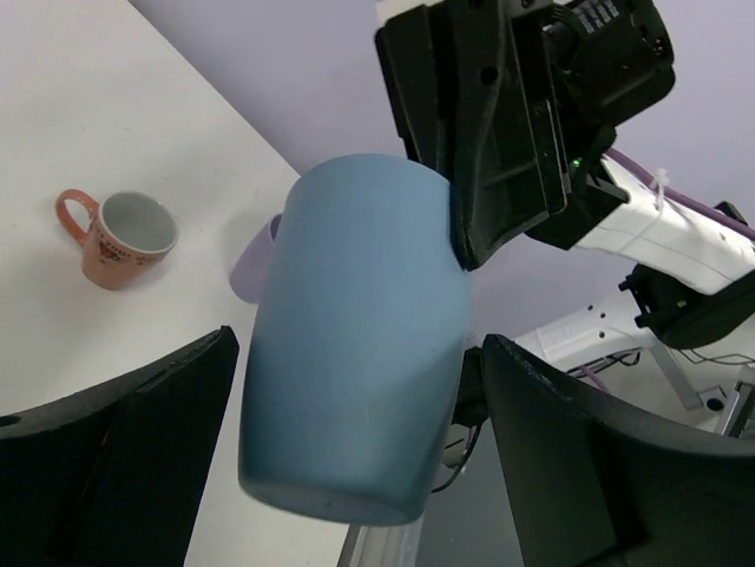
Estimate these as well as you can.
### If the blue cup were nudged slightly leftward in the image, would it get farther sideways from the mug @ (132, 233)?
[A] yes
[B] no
B

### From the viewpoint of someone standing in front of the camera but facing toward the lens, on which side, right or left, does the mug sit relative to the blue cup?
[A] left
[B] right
B

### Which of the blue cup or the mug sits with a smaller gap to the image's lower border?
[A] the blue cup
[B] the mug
A

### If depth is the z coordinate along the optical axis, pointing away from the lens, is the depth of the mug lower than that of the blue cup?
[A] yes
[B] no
B

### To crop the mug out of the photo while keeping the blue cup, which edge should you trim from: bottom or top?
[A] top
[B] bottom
A

